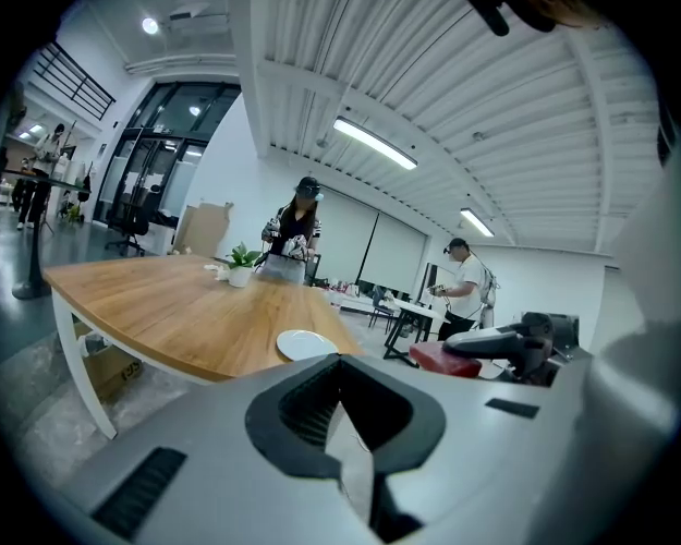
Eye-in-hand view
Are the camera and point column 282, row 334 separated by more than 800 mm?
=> no
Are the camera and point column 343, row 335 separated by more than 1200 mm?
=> no
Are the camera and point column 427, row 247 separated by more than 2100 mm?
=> yes
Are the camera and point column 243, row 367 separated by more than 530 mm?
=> no
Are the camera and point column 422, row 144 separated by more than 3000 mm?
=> no
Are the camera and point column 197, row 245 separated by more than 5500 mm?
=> no
